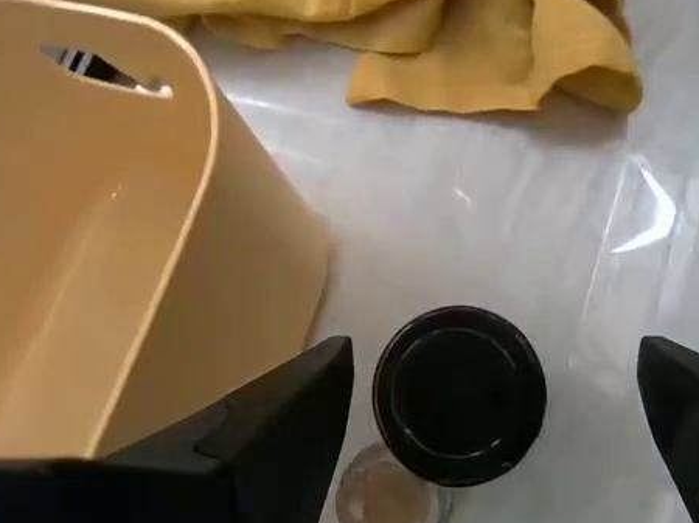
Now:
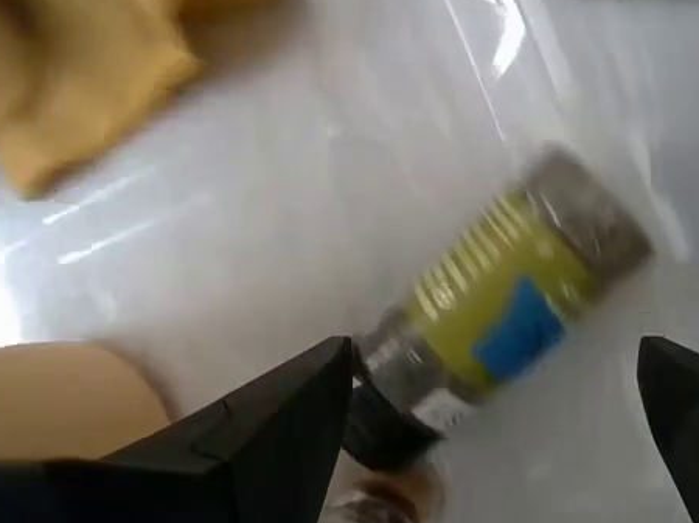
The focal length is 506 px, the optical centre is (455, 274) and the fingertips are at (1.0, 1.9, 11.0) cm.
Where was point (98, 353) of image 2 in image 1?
[317, 220]
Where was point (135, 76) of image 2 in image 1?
[484, 89]
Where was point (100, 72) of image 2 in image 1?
[461, 70]
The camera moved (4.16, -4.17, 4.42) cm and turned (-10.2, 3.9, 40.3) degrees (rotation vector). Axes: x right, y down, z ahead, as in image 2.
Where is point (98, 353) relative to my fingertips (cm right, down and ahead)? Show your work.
In image 1: (317, 220)
Lens distortion: small
With the camera's turn undone = (317, 220) rotated by (10.2, -3.9, -40.3) degrees = (246, 252)
Disparity in x = 246 - 98 = 148 px
Pixels from centre = 246 - 455 = -209 px
Depth = (focal length · move right - pixels from centre · move ahead) / disparity = (506 · 4.16 - (-209) · 4.42) / 148 = (2104.96 - (-923.78)) / 148 = 3028.74 / 148 = 20.5 cm
Right of the camera ≈ -14.7 cm
Down from the camera ≈ 3.2 cm
Offset = (right, down, depth) - fingertips = (-14.7, 3.2, 20.5) - (1.0, 1.9, 11.0) = (-15.7, 1.3, 9.5) cm
Would the fingertips close on that exact spot? no
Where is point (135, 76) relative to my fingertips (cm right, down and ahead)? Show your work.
In image 1: (484, 89)
Lens distortion: small
With the camera's turn undone = (484, 89) rotated by (10.2, -3.9, -40.3) degrees = (283, 25)
Disparity in x = 283 - 135 = 148 px
Pixels from centre = 283 - 455 = -172 px
Depth = (focal length · move right - pixels from centre · move ahead) / disparity = (506 · 4.16 - (-172) · 4.42) / 148 = (2104.96 - (-760.24)) / 148 = 2865.2 / 148 = 19.4 cm
Right of the camera ≈ -12.5 cm
Down from the camera ≈ -7.7 cm
Offset = (right, down, depth) - fingertips = (-12.5, -7.7, 19.4) - (1.0, 1.9, 11.0) = (-13.5, -9.6, 8.4) cm
Would the fingertips close on that exact spot? no
